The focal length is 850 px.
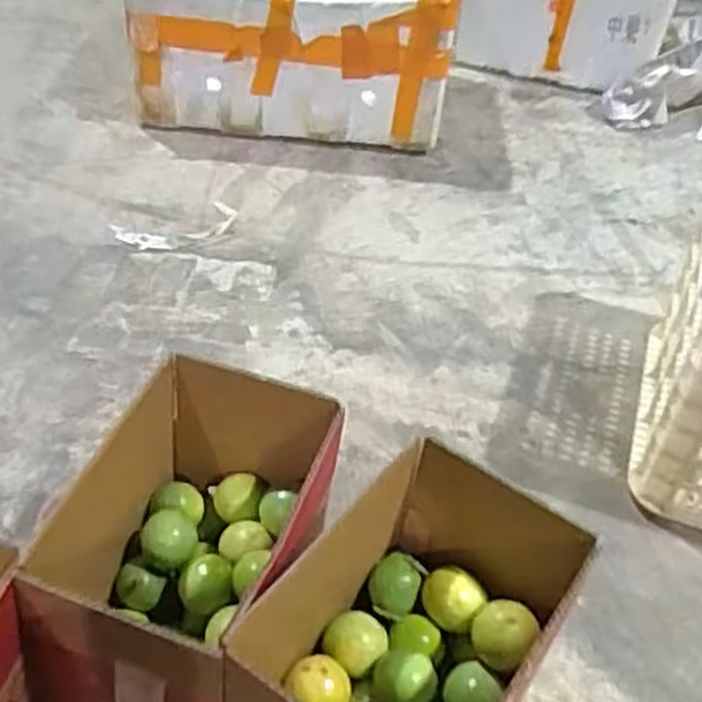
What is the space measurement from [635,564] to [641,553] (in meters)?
0.02

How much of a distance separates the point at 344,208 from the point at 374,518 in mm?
912

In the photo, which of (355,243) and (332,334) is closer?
(332,334)

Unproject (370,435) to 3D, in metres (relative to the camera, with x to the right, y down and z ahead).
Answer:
(0.026, 0.113, 1.138)

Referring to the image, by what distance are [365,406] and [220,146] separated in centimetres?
82.4

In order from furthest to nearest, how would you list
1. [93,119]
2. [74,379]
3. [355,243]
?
[93,119]
[355,243]
[74,379]

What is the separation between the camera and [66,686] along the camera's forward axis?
2.276 feet

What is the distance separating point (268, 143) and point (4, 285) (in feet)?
2.11

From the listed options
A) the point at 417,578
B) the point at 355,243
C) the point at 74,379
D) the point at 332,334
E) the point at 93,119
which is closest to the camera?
the point at 417,578

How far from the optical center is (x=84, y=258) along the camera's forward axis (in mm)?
1401

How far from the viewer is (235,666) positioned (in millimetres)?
573

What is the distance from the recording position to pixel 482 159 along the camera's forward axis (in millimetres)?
1745

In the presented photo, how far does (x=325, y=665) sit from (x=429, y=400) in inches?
20.85

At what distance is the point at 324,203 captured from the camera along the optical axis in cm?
157.9

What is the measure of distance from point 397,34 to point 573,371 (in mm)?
712

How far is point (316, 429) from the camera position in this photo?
0.79 metres

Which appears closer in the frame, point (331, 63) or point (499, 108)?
point (331, 63)

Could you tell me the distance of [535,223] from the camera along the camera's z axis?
160.2 centimetres

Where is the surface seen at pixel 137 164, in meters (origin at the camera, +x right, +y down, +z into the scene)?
(-0.405, -0.354, 1.614)

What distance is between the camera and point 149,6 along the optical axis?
1607 millimetres

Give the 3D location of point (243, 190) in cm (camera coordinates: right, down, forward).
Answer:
(-19.9, -29.7, 157.9)

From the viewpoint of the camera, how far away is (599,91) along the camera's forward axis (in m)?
2.04

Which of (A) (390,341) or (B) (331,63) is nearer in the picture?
(A) (390,341)
